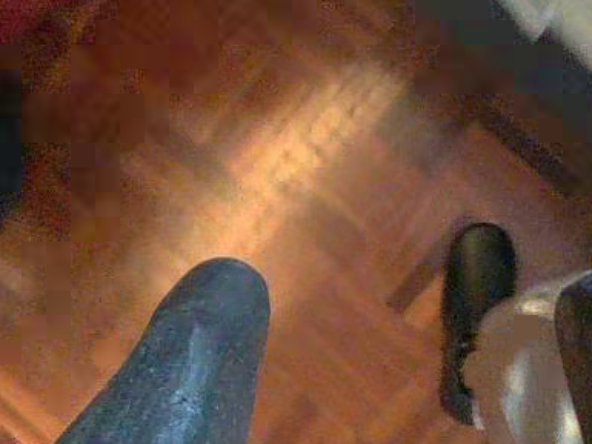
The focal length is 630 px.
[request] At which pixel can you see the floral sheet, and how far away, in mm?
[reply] I don't see a floral sheet.
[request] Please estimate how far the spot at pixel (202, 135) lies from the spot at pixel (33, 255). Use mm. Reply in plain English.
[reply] The distance separating the spot at pixel (202, 135) and the spot at pixel (33, 255) is roughly 222 mm.
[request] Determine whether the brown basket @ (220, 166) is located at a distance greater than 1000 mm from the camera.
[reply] The camera can't see the brown basket from here.
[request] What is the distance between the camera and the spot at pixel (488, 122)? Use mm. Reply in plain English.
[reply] Looking through the camera, the spot at pixel (488, 122) is about 604 mm away.
